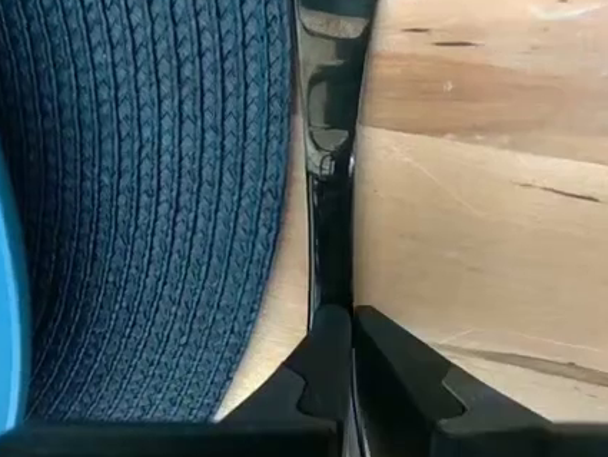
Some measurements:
what depth is pixel (527, 247) at
Reply in plain English.
Answer:
Along the camera's viewing axis, pixel (527, 247) is 9.5 centimeters out.
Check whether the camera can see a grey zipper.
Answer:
No.
